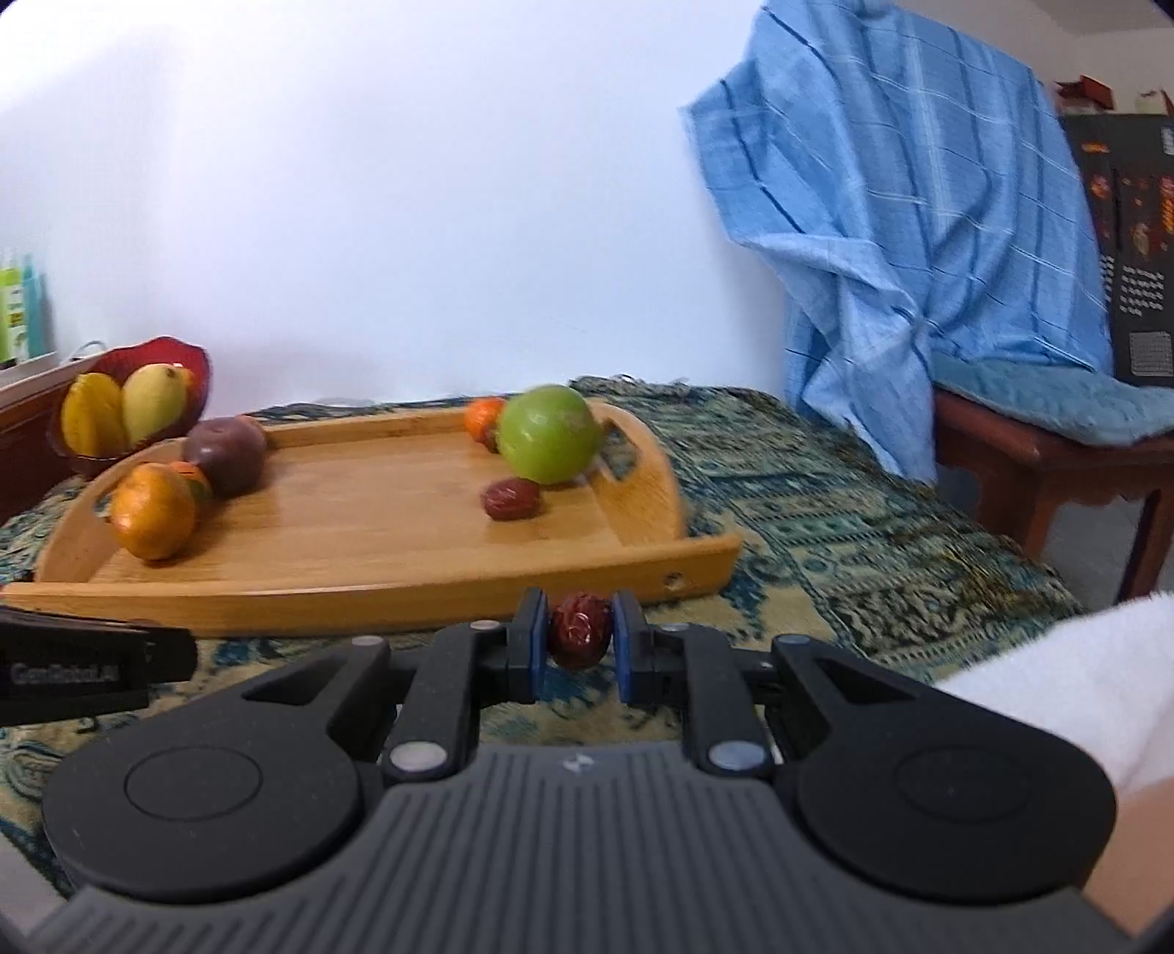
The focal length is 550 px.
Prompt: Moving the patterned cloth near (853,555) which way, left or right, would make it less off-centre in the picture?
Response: Left

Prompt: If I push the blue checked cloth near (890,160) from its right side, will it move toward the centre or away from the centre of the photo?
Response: Toward the centre

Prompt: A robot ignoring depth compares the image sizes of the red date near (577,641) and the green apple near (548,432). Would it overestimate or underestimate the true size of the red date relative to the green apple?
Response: Overestimate

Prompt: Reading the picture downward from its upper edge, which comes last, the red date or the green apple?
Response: The red date

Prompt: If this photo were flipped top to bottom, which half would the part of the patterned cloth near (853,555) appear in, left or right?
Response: Right

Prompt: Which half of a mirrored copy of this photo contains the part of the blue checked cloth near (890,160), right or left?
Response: Left

